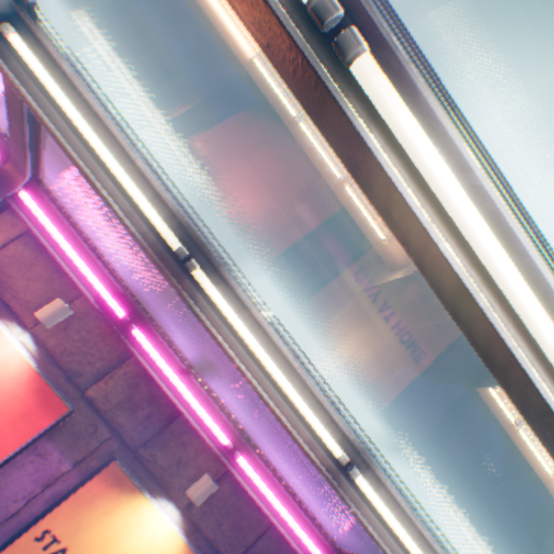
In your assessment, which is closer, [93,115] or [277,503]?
[93,115]

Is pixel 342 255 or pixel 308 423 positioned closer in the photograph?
pixel 308 423

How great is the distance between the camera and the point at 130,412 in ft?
25.1

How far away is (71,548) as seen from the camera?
708 centimetres

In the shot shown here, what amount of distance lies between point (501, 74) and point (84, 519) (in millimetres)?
10918

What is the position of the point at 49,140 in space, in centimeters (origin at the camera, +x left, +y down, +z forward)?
(350, -210, 812)

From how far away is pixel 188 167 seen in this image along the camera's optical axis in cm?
3004

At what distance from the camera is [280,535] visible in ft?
25.8

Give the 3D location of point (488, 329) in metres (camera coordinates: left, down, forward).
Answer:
(-0.72, 0.18, 1.58)

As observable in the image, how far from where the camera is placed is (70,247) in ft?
22.5

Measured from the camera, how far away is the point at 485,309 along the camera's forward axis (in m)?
1.54

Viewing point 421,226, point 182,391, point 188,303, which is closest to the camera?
point 421,226

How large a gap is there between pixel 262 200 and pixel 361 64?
29557 mm

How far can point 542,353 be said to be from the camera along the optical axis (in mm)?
1670

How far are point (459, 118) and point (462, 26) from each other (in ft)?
5.71

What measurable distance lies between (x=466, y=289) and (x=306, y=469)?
7.45 metres

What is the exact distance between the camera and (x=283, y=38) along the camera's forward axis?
1563mm

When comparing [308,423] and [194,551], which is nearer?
[308,423]

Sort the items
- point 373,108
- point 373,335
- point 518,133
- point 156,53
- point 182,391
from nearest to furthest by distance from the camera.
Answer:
point 373,108, point 182,391, point 518,133, point 373,335, point 156,53

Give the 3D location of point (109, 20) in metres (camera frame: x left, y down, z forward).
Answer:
(9.86, -15.34, 31.46)

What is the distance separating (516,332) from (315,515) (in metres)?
7.57

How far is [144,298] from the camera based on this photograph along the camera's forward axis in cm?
805

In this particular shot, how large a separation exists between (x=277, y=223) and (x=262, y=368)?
90.8 ft
